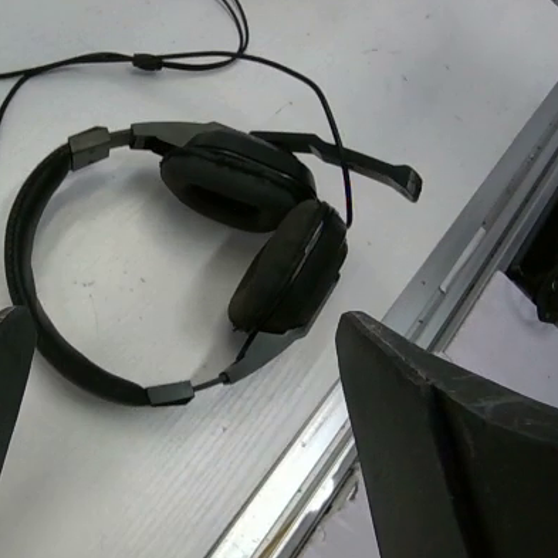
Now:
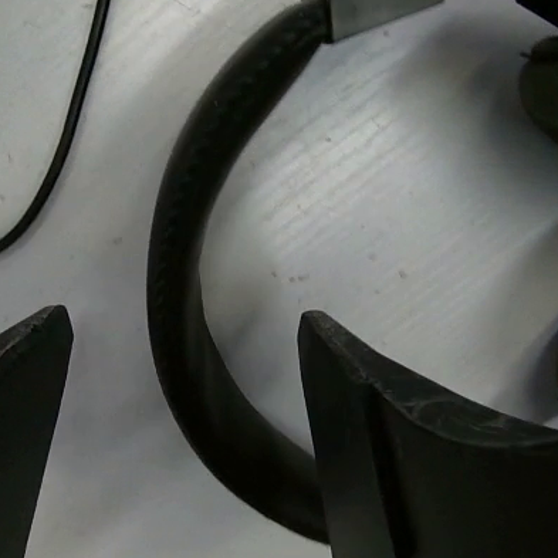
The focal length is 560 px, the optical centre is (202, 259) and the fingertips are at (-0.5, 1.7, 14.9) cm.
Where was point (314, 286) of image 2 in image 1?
[97, 288]
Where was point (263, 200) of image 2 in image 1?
[66, 247]
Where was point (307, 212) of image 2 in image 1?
[88, 252]
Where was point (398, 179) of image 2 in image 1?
[130, 235]
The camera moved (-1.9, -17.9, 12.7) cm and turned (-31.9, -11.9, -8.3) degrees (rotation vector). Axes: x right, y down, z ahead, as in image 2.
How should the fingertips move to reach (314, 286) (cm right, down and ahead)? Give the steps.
Same point in image 1: (97, 288)
Lens distortion: small
Corrected for the turn = (97, 288) rotated by (31.9, 11.9, 8.3) degrees = (233, -57)
Parallax in y = -57 - 286 = -343 px
Pixels from centre = -57 - 259 = -316 px
Depth = (focal length · move down - pixels from centre · move ahead) / parallax = (560 · (-17.9) - (-316) · 12.7) / (-343) = (-10024 - (-4013.2)) / (-343) = -6010.8 / (-343) = 17.5 cm
Right of the camera = (x - centre x) · depth / focal length = (314 - 202) · 17.5 / 560 = 3.5 cm
Down from the camera = (y - centre y) · depth / focal length = (286 - 259) · 17.5 / 560 = 0.8 cm
Offset = (right, down, depth) - fingertips = (3.5, 0.8, 17.5) - (-0.5, 1.7, 14.9) = (4.0, -0.9, 2.6) cm
Between the fingers? no
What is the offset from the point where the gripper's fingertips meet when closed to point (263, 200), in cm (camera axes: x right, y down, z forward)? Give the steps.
Same point in image 1: (66, 247)
Lens distortion: small
Corrected for the turn = (66, 247) rotated by (31.9, 11.9, 8.3) degrees = (202, -116)
Parallax in y = -116 - 200 = -316 px
Pixels from centre = -116 - 259 = -375 px
Depth = (focal length · move down - pixels from centre · move ahead) / parallax = (560 · (-17.9) - (-375) · 12.7) / (-316) = (-10024 - (-4762.5)) / (-316) = -5261.5 / (-316) = 16.7 cm
Right of the camera = (x - centre x) · depth / focal length = (263 - 202) · 16.7 / 560 = 1.8 cm
Down from the camera = (y - centre y) · depth / focal length = (200 - 259) · 16.7 / 560 = -1.8 cm
Offset = (right, down, depth) - fingertips = (1.8, -1.8, 16.7) - (-0.5, 1.7, 14.9) = (2.3, -3.5, 1.8) cm
Between the fingers? no
